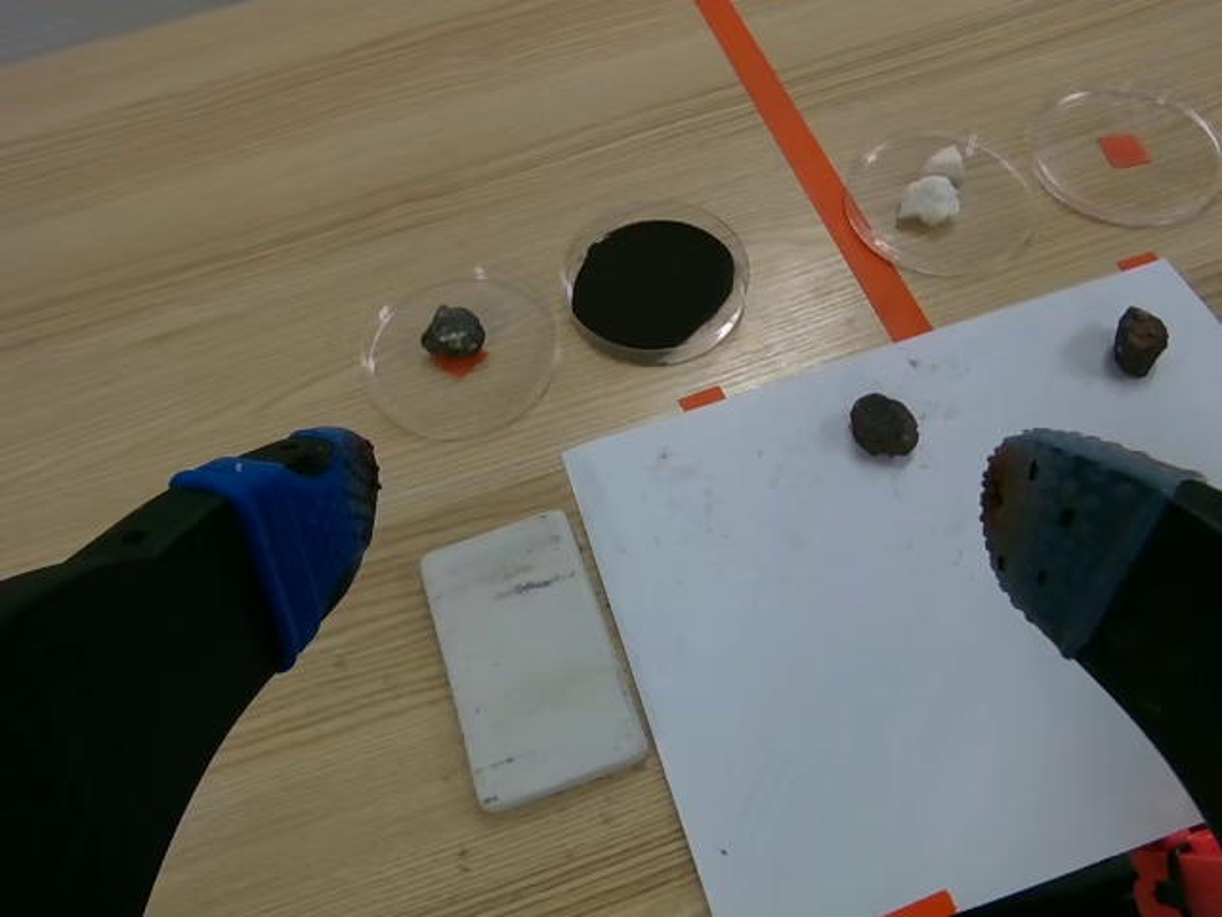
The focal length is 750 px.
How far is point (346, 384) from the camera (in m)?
0.357
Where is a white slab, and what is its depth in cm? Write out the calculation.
Pixel: (531, 654)
Endpoints: (479, 536), (570, 786)
Apparent size = √((570 - 479)² + (786 - 536)²) = 266 px
Physical size ≈ 10.2 cm
Distance = focal length × physical size / apparent size = 750 × 10.2 / 266 = 28.8 cm
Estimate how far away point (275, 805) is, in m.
0.279
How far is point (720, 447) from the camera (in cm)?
32.7
